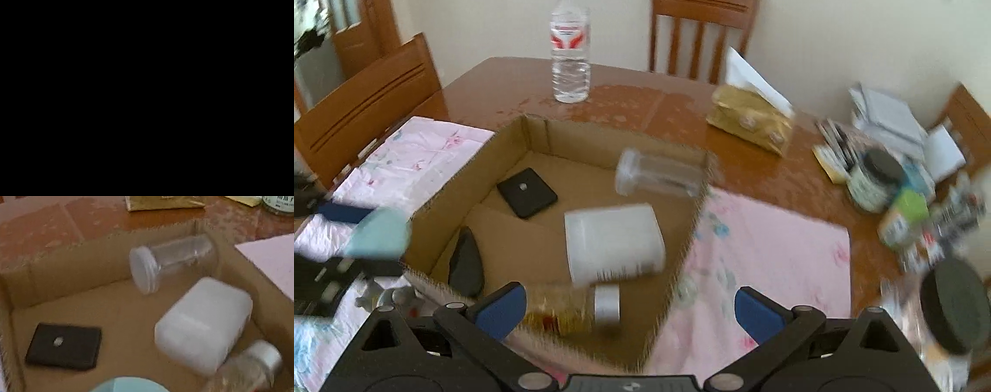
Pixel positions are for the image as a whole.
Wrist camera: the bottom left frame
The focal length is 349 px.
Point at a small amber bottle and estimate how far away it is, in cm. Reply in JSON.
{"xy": [241, 381], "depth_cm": 26.5}
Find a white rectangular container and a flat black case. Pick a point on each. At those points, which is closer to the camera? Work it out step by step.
White rectangular container: pixel (203, 325), depth ≈ 29.0 cm
Flat black case: pixel (64, 346), depth ≈ 32.9 cm
Compare the depths: 29.0 < 32.9
Answer: white rectangular container
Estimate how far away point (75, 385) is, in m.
0.309
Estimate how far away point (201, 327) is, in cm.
29.0
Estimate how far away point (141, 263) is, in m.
0.359
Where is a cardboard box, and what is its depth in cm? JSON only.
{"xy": [274, 290], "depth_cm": 30.5}
